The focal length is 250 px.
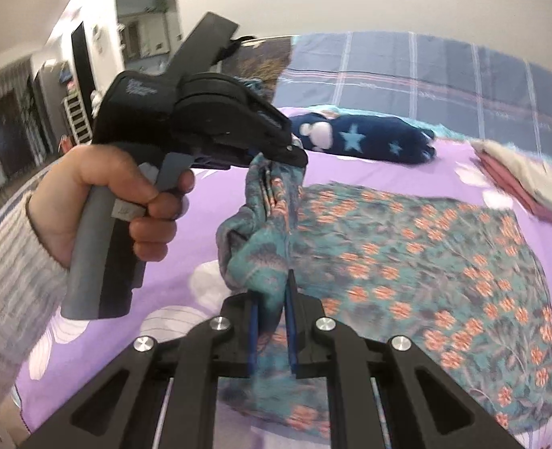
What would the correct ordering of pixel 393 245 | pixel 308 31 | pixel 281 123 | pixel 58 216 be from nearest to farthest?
pixel 58 216 < pixel 281 123 < pixel 393 245 < pixel 308 31

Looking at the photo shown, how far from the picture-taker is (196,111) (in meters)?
0.11

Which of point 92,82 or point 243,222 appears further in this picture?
point 92,82

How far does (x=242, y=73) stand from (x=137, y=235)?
4.287 ft

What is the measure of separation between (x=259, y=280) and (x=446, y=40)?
122.1 cm

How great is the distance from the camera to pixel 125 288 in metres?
0.11

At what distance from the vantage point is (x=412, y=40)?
2.335 ft

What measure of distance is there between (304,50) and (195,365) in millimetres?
1235

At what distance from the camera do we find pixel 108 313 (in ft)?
0.33

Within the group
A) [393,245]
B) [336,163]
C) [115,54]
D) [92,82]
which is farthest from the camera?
[92,82]

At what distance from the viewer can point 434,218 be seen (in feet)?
0.87

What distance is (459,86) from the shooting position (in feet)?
2.17

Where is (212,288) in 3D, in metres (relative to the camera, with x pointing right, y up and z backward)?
(-0.060, -0.061, -0.223)

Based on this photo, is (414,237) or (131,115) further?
(414,237)

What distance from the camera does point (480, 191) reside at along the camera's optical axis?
28.9cm

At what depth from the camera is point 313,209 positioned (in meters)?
0.31

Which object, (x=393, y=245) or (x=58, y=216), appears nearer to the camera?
(x=58, y=216)

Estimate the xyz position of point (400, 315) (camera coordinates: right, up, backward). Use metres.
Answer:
(0.104, -0.077, -0.176)

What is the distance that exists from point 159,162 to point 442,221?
1.009ft

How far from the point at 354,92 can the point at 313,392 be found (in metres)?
0.97

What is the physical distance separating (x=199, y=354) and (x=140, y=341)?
2.2 cm

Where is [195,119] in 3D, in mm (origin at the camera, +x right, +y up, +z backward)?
(-40, 53, -112)

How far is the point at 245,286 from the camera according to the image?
0.348 ft
